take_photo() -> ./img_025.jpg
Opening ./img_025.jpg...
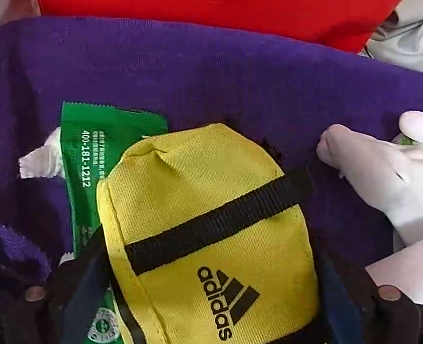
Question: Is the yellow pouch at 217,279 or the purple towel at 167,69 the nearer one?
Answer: the yellow pouch

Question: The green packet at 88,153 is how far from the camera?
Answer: about 13.0 centimetres

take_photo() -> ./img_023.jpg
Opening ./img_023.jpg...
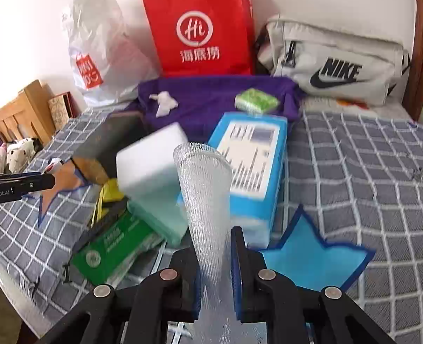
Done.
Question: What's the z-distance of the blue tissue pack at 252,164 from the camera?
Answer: about 21.7 centimetres

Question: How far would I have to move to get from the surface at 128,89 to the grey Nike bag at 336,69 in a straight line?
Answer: about 49.3 centimetres

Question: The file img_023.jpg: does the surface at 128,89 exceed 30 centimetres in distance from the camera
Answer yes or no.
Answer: yes

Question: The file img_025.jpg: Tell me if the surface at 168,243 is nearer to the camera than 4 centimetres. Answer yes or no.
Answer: no

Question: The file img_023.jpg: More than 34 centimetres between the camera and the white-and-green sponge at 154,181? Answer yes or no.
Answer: no

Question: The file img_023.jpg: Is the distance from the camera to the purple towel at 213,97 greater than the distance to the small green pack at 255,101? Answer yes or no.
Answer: yes

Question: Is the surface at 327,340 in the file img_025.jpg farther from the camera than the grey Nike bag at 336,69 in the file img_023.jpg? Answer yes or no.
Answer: no

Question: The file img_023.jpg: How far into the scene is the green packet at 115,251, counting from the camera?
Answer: about 20.1 centimetres

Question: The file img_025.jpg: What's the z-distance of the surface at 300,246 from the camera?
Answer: about 10.1 centimetres

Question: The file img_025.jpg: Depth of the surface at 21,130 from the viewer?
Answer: about 13.0 centimetres

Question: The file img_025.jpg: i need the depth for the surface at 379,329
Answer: about 6.6 centimetres

